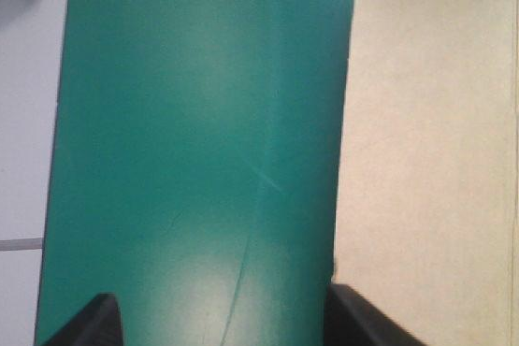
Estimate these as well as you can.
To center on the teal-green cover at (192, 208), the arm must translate left.
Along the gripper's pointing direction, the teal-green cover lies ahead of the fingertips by twenty-two centimetres.
